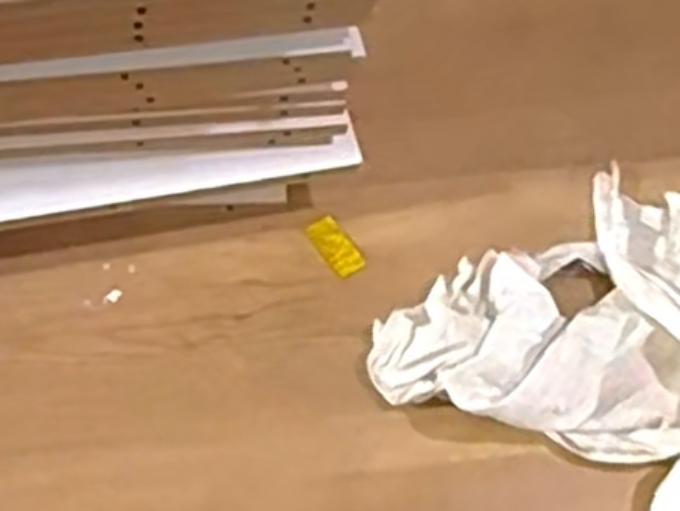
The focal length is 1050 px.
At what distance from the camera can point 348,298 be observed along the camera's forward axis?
71.8cm

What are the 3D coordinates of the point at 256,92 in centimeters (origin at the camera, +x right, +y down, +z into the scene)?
(-5.3, -10.4, 65.9)

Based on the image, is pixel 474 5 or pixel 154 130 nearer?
pixel 154 130

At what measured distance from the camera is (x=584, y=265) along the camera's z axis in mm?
729

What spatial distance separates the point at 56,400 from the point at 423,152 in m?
0.320

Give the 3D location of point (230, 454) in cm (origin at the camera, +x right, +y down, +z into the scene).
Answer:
(-6.9, 12.4, 66.1)

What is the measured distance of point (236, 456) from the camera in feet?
2.166

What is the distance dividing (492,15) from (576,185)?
0.547 ft

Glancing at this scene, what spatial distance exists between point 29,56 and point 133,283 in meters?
0.191

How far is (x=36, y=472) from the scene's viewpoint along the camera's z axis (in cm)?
64.0

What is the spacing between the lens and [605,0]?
86.5 cm

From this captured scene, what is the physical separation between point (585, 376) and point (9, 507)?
0.361m

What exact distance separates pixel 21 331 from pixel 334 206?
0.234 meters

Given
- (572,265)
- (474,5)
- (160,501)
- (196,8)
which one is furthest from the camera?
(474,5)

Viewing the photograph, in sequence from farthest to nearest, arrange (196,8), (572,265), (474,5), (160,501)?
(474,5), (572,265), (160,501), (196,8)

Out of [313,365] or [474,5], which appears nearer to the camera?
[313,365]

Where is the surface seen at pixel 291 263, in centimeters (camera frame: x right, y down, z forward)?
(-3.4, 0.5, 72.4)

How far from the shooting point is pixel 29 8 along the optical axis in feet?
1.725

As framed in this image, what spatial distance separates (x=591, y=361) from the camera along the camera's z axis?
0.671 meters

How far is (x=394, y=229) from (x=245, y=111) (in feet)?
0.469

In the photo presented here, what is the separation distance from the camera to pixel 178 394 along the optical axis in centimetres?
67.3

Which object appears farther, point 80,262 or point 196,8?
point 80,262

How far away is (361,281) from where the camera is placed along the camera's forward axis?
72.4 cm
